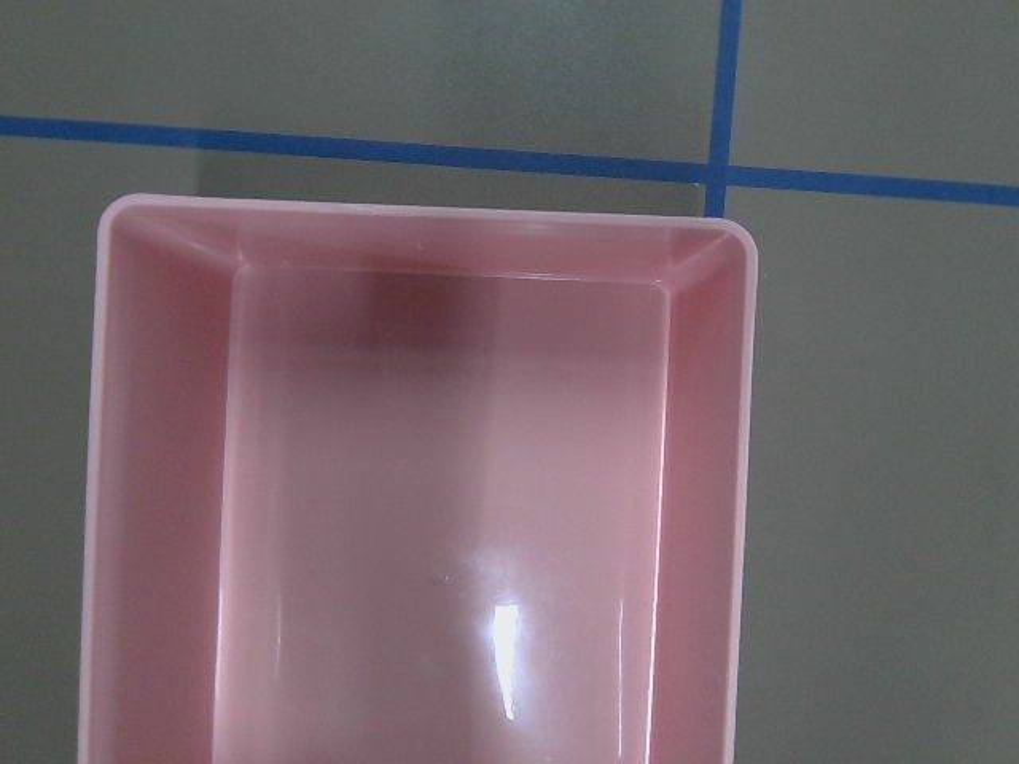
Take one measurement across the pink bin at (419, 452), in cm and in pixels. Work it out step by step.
Actual size: about 24.6 cm
Edges: (90, 478), (742, 505)
Size in the image = sqrt((742 - 90)^2 + (505 - 478)^2) = 653 px
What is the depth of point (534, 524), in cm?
37.4
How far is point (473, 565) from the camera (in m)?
0.38
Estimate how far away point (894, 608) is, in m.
0.38
